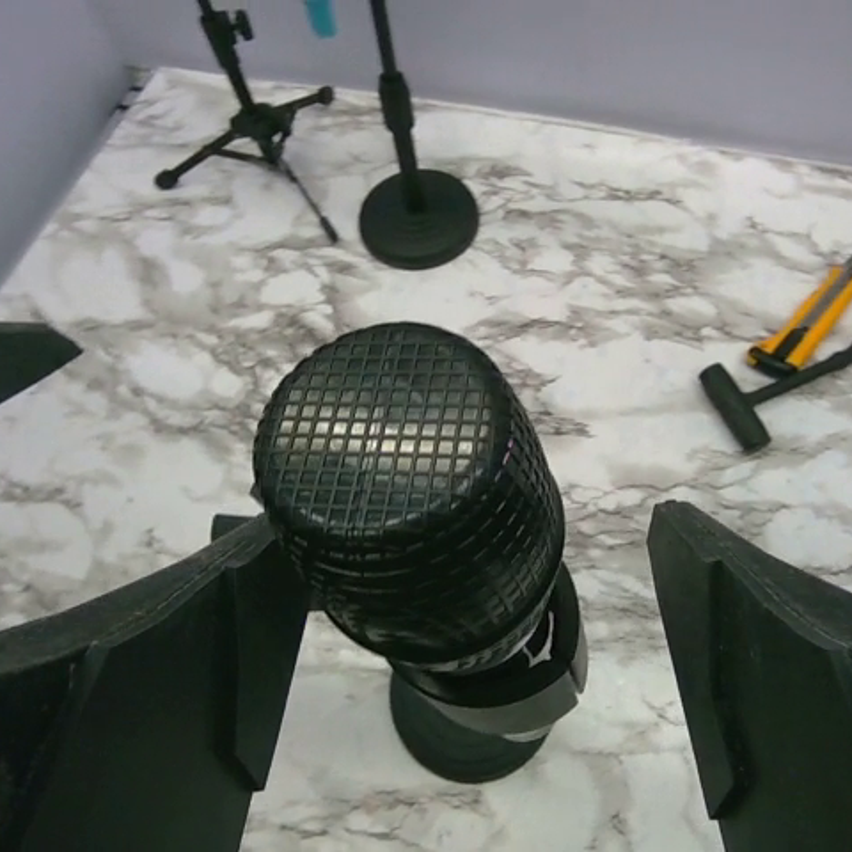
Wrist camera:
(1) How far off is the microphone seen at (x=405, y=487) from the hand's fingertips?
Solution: 6.4 centimeters
